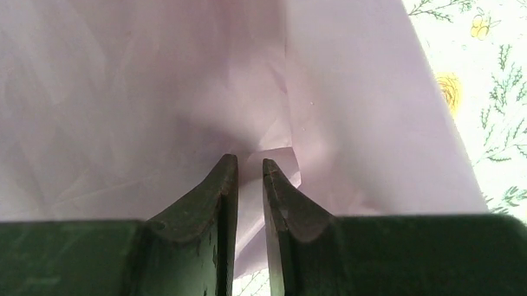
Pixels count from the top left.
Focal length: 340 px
<question>What distance is the paper at (146, 42) from the camera at?</question>
<answer>13.4cm.</answer>
<question>Which way to the paper at (146, 42) from the tool tip, left or right?</question>
<answer>Left.</answer>
